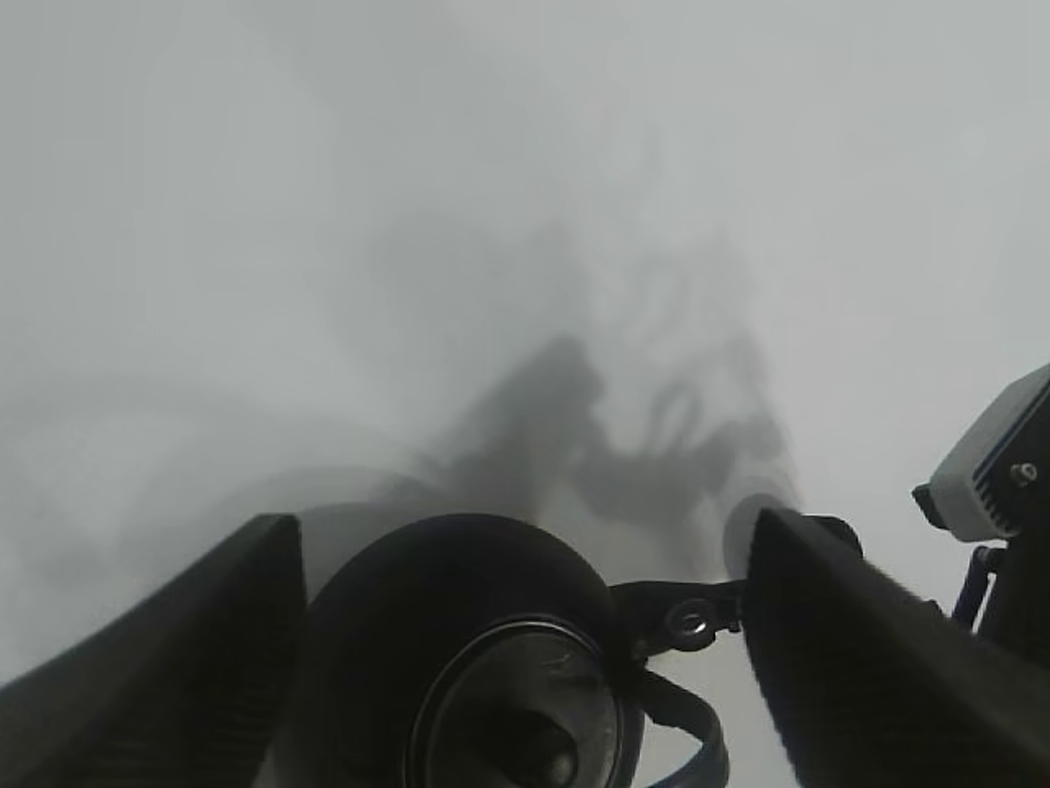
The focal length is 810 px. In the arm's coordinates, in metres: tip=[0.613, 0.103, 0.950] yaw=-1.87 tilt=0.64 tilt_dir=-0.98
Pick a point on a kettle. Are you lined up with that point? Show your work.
Kettle: pixel (478, 659)
Spot straight below the gripper: (268, 494)
Error right in the picture ≈ 0.051 m
Error up in the picture ≈ -0.046 m
Picture right, in the arm's axes = (cos(yaw), sin(yaw)) = (cos(-1.87), sin(-1.87)) = (-0.295, -0.956)
Picture up, in the arm's axes = (-sin(yaw), cos(yaw)) = (0.956, -0.295)
Move = error right × picture right + error up × picture up = 0.051 × (-0.295, -0.956) + (-0.046) × (0.956, -0.295) = (-0.059, -0.035) m
New position = tip + move = (0.613, 0.103) + (-0.059, -0.035) = (0.554, 0.068) m
Distance to move = √((-0.059)² + (-0.035)²) = 0.069 m
Lined up (within 0.02 m)? 0.069 ≥ 0.02, so no
